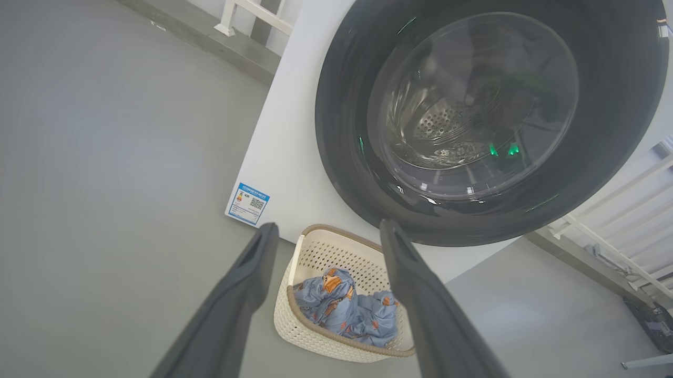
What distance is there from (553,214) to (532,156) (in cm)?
10.5

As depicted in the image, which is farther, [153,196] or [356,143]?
[153,196]

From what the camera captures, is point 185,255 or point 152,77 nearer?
point 185,255

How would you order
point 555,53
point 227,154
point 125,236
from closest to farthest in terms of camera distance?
point 555,53
point 125,236
point 227,154

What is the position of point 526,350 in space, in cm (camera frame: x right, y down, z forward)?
(60.8, 52.7, 78.8)

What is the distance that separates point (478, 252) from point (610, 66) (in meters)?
0.406

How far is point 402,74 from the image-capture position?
14.91 inches

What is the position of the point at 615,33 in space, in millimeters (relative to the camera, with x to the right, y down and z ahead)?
(326, -174, 275)

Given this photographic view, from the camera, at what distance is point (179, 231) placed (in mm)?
507

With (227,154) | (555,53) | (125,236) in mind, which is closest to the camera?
(555,53)

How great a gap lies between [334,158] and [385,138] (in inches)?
3.81

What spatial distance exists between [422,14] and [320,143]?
0.709 ft

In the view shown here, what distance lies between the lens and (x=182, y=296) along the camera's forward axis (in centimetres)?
43.3

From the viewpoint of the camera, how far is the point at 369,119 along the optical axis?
0.404m

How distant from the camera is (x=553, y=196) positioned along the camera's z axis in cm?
41.2

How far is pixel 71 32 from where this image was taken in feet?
2.464

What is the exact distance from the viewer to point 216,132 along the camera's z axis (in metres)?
0.763

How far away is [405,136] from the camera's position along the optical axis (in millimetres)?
461

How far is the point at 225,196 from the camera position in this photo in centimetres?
62.2

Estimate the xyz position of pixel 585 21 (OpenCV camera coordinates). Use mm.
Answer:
(293, -189, 282)

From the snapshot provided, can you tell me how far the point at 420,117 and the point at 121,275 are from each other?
0.554 meters

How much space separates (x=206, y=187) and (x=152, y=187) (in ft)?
0.352
